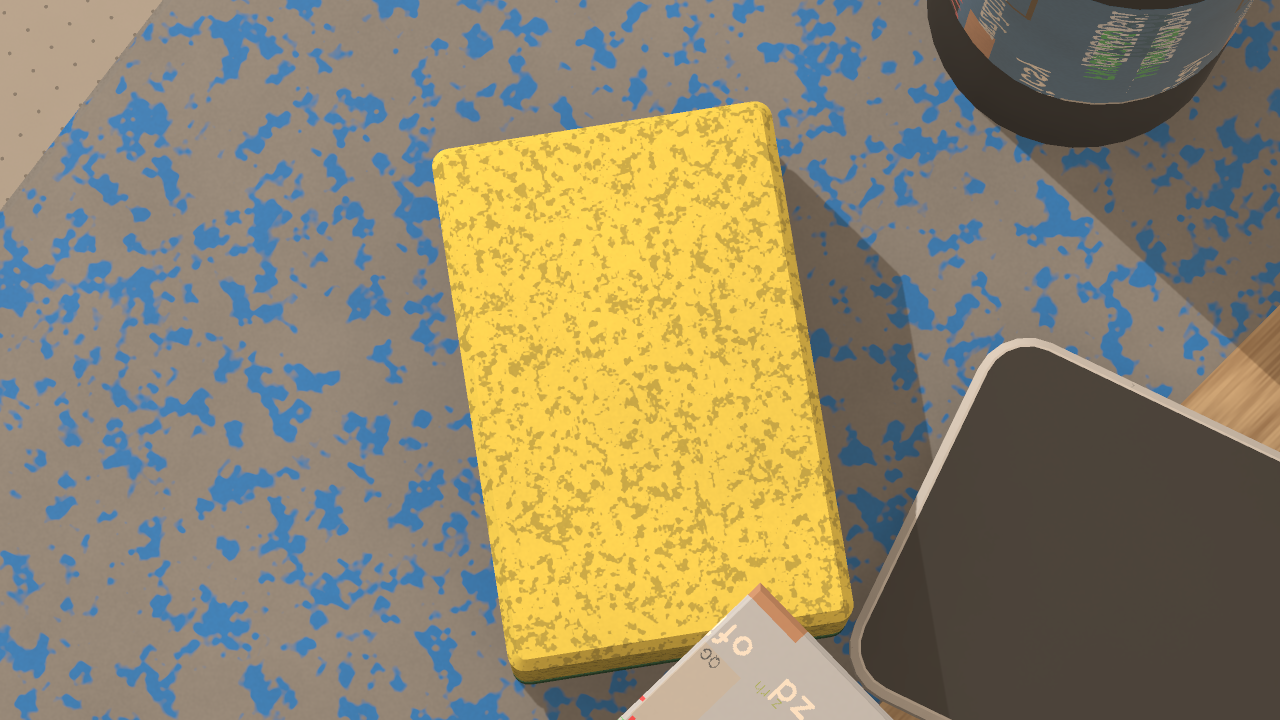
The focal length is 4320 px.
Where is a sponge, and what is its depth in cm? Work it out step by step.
Position in the image: (639, 387)
Endpoints: (471, 419), (813, 365)
Size in the image = √((813 − 471)² + (419 − 365)²) = 346 px
Real size ≈ 6.5 cm
Distance from the camera = focal length × real size / size in the image = 4320 × 6.5 / 346 = 81.2 cm
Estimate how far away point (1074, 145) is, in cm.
85.0
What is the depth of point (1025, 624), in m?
0.829
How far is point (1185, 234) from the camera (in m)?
0.849
